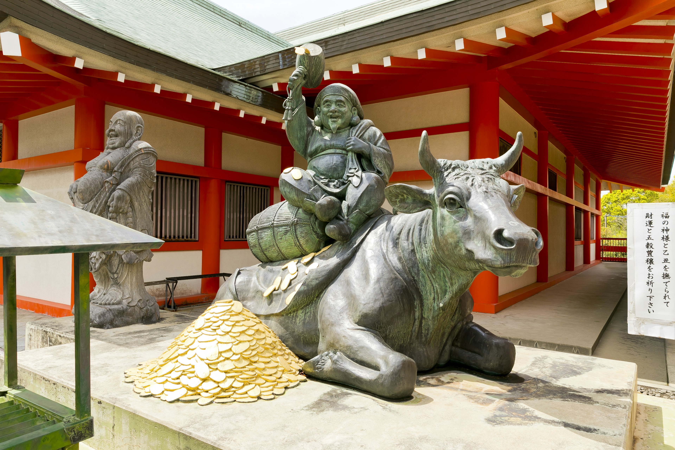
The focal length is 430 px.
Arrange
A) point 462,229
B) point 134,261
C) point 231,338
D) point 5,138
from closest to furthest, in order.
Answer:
point 462,229 < point 231,338 < point 134,261 < point 5,138

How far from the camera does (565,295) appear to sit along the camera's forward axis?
8641mm

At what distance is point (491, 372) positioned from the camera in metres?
2.62

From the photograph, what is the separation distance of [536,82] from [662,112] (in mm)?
2917

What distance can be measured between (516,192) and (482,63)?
460cm

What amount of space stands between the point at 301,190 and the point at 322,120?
24.0 inches

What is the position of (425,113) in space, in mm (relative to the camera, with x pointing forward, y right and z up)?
(7141, 1461, 1862)

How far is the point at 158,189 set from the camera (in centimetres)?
705

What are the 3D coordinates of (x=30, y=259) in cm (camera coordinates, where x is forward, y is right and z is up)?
(704, -505, -57)

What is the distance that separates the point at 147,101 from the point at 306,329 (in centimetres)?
545

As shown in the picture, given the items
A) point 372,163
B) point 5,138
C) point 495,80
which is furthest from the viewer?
point 5,138

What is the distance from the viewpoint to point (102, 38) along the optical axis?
489cm

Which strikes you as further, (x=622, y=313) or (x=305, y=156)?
(x=622, y=313)

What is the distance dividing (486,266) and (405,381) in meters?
0.68

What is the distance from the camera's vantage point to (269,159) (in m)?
9.01

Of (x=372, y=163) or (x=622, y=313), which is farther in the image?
(x=622, y=313)

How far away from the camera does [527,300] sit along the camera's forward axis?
789 centimetres

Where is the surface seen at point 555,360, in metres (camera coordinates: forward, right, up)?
(3.05, 1.56, -0.96)

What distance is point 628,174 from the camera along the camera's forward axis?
18.0 metres

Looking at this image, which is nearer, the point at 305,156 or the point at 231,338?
the point at 231,338

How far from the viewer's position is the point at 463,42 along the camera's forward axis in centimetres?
514

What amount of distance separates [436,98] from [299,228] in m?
4.98

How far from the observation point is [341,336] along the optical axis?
2299 millimetres
